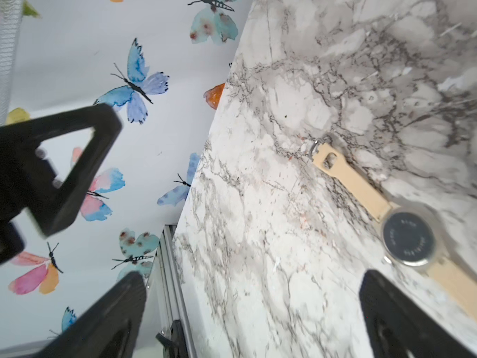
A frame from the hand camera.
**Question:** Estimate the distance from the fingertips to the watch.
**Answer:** around 0.111 m

